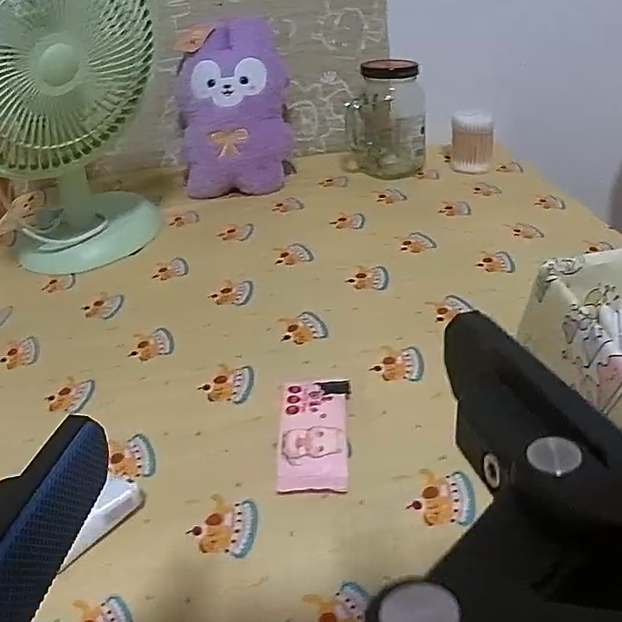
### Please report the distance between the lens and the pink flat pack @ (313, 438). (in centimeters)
I'd estimate 30.2 cm.

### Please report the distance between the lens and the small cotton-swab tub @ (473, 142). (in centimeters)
I'd estimate 66.0 cm.

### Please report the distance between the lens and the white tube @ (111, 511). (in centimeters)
I'd estimate 25.3 cm.

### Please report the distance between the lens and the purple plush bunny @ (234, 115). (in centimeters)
I'd estimate 60.8 cm.

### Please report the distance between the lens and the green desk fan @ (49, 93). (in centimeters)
I'd estimate 38.6 cm.

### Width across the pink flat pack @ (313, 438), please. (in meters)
The pink flat pack @ (313, 438): about 0.040 m.

